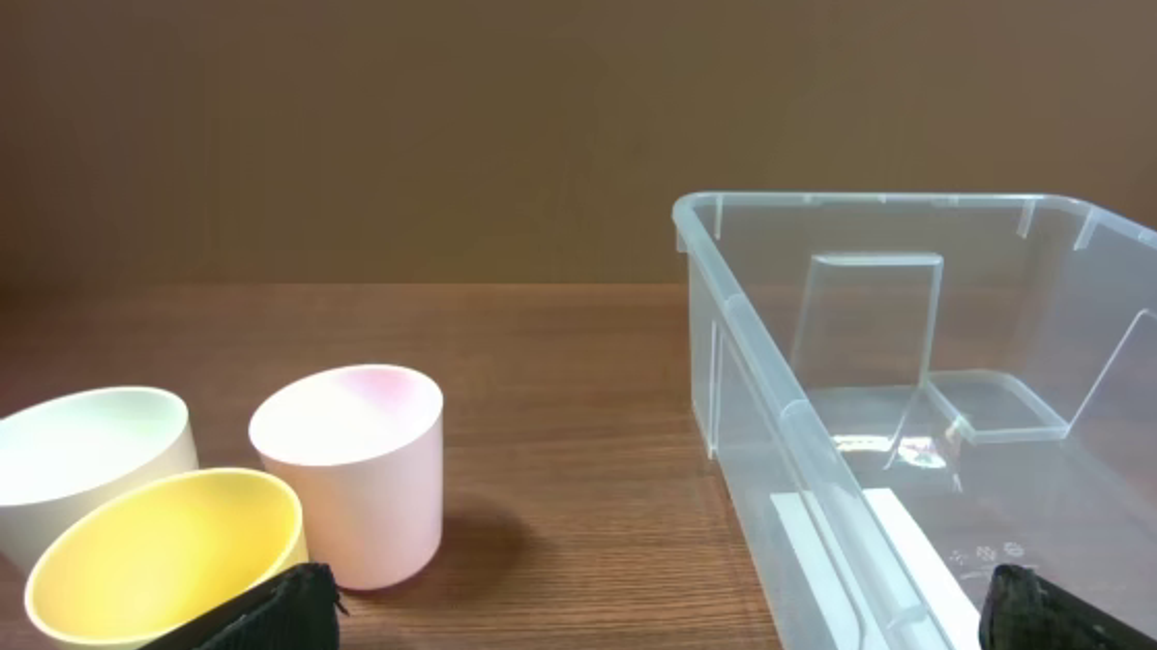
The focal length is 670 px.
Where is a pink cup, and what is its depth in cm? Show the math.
Pixel: (346, 427)
Edge pixels: (323, 373), (423, 564)
Apparent size = √((423 − 323)² + (564 − 373)²) = 216 px
Physical size ≈ 9.9 cm
Distance from the camera = focal length × physical size ÷ apparent size = 670 × 9.9 ÷ 216 = 30.7 cm
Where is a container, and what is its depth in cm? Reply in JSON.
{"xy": [1004, 386], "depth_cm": 48.4}
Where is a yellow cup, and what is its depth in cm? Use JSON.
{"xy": [168, 551], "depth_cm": 24.6}
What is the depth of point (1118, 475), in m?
0.40
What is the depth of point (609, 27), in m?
0.51
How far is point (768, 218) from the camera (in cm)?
42.2
